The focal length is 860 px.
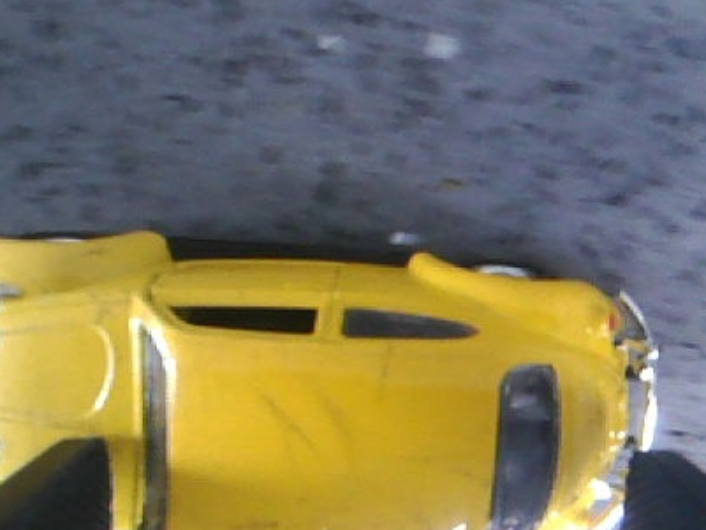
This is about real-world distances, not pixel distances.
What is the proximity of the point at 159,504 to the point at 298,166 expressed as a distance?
58 millimetres

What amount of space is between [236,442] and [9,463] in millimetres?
31

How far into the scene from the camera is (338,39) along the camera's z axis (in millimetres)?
140

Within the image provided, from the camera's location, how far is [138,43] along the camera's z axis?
141 mm

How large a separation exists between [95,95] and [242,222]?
31mm

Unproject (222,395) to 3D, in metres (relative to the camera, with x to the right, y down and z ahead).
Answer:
(-0.017, 0.017, 0.114)

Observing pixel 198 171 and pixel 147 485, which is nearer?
pixel 147 485

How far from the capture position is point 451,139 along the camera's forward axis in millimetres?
142

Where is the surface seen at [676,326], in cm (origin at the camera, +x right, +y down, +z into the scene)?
(5.5, 1.0, 14.6)

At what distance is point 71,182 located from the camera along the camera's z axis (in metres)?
0.145

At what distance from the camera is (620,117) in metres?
0.141

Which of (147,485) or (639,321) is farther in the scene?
(639,321)

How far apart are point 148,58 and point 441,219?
0.054 meters

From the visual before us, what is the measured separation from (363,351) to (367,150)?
0.041 meters

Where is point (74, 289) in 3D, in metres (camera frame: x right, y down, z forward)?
(-0.038, 0.003, 0.120)

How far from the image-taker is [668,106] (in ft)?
0.461

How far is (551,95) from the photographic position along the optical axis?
141mm

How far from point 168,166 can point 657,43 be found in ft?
0.266

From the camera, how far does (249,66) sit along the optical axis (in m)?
0.141

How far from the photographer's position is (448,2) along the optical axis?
139 mm

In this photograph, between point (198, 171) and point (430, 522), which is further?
point (198, 171)
